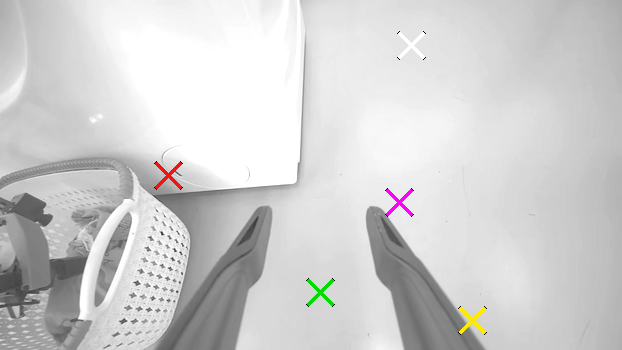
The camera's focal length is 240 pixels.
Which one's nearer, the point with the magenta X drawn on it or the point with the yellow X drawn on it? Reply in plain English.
The point with the yellow X drawn on it is closer.

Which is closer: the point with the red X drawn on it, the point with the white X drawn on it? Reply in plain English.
That would be the point with the red X drawn on it.

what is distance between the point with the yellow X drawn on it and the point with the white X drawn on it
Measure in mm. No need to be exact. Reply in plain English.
~531 millimeters

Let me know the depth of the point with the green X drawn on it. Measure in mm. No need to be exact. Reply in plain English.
297 millimeters from the camera.

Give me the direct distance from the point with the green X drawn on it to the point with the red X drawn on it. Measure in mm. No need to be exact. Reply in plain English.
Roughly 244 millimeters in a straight line.

